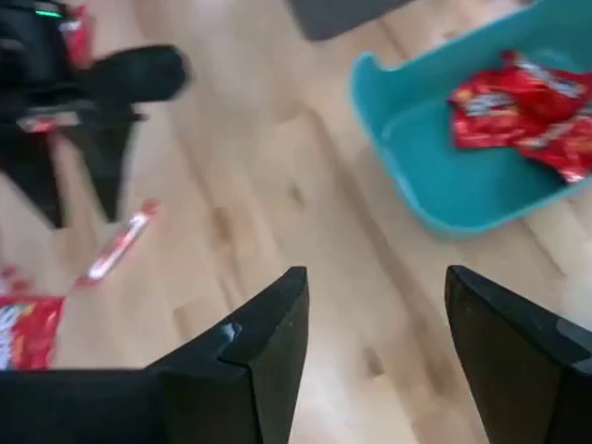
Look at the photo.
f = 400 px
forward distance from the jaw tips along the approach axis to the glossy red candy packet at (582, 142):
0.181 meters
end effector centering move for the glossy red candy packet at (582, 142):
right 0.150 meters, up 0.009 meters
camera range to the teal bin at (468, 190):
0.309 meters
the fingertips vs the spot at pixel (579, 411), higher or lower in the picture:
higher
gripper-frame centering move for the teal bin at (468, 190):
right 0.080 meters, down 0.032 meters
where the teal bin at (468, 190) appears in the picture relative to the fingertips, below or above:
above
